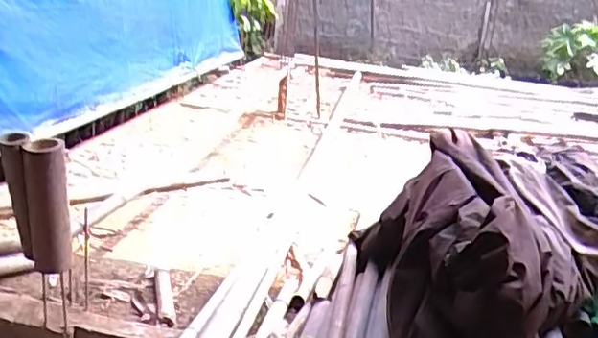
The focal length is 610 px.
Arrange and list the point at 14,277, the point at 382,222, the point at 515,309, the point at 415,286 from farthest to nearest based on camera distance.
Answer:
the point at 382,222, the point at 14,277, the point at 415,286, the point at 515,309

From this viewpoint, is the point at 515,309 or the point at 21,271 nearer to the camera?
the point at 515,309

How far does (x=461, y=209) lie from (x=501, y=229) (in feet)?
0.516

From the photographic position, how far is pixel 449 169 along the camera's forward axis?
5.816ft

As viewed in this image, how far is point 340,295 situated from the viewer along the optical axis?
7.143ft

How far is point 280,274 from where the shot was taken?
94.55 inches

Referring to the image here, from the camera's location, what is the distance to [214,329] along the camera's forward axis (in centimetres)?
193.9

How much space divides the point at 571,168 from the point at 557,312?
0.851 meters

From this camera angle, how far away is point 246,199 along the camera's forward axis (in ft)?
9.714

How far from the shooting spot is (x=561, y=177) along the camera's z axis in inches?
85.01

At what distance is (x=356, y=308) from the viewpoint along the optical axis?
2.027 m

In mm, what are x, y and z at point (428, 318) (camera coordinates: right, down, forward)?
(333, 383, 1558)

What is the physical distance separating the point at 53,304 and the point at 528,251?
1.456 metres

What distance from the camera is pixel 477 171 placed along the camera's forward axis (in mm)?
1738

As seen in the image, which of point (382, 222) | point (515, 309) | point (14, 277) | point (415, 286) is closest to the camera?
point (515, 309)

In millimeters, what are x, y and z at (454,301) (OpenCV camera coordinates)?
(387, 327, 1507)

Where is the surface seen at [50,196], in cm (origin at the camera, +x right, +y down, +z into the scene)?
(-66.3, 7.3, 161.7)

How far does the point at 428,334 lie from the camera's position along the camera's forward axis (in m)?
1.555

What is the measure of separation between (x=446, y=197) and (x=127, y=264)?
1267mm

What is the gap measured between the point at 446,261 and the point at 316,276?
0.951 m

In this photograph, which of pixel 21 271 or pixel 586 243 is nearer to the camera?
pixel 586 243

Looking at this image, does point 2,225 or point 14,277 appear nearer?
point 14,277

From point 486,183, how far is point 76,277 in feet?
4.712
